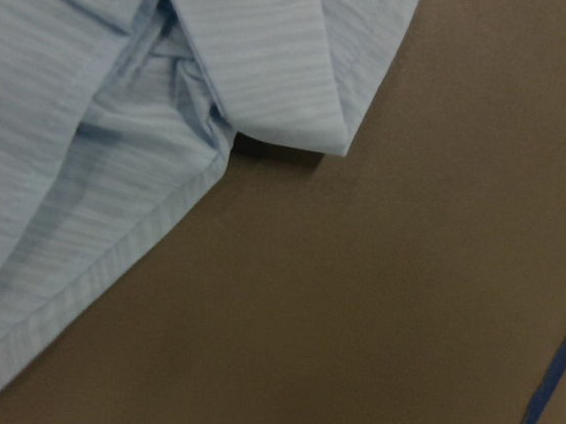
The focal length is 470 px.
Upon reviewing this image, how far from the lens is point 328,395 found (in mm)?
185

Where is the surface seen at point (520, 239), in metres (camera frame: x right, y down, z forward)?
(0.104, 0.012, 0.206)

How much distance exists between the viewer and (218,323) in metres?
0.17

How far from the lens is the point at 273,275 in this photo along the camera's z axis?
175 millimetres

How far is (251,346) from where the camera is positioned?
17.5 cm

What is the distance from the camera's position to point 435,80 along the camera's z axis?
0.616ft

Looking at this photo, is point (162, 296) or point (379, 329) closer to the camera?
point (162, 296)

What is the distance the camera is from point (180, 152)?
0.523 ft

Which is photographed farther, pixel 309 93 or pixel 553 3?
pixel 553 3

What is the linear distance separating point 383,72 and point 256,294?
97mm

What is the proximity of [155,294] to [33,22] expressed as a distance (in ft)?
0.31

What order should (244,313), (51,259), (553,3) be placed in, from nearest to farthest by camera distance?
(51,259), (244,313), (553,3)

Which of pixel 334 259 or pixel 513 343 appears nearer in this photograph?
pixel 334 259

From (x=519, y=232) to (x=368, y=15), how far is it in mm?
113

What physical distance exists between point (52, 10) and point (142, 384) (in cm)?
12.7

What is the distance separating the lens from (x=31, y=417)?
156 millimetres

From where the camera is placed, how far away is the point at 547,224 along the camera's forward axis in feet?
0.69

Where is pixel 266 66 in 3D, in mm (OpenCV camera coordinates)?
(-6, -51, 163)

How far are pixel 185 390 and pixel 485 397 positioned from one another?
0.432 feet

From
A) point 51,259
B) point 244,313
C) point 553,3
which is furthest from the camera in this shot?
point 553,3

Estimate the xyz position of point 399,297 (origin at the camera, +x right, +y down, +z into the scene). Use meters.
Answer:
(0.048, 0.035, 0.191)

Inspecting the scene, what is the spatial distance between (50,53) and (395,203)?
0.13 m

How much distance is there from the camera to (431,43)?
186 millimetres
